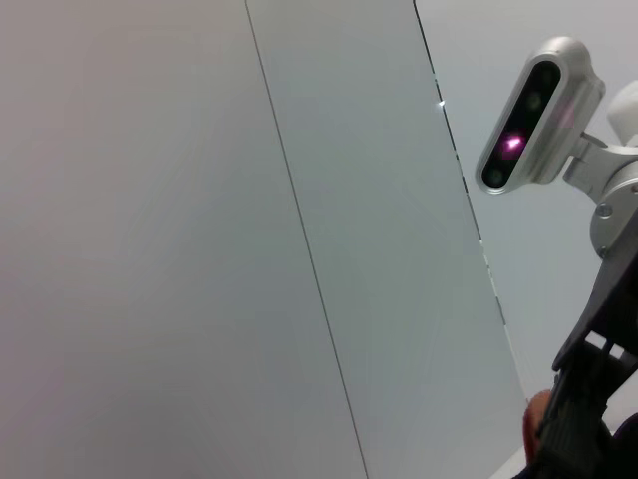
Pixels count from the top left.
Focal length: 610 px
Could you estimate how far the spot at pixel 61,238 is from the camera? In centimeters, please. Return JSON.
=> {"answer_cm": 44.1}
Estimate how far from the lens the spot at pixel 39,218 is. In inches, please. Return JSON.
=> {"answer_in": 17.0}
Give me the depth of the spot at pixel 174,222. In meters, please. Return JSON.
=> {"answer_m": 0.520}
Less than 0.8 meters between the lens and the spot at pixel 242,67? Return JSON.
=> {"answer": true}
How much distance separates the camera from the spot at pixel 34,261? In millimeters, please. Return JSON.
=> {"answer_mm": 422}
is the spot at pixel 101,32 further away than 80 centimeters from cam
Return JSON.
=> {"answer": false}
